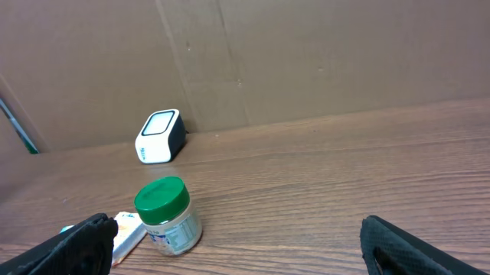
1. What's the horizontal offset of the jar located at (164, 205) from the tool tip in this view?
A) 0.093 m right B) 0.093 m left
B) 0.093 m left
2. Tell me how much farther the gripper must advance to line up with the jar located at (164, 205).
A) 0.086 m B) 0.159 m
B) 0.159 m
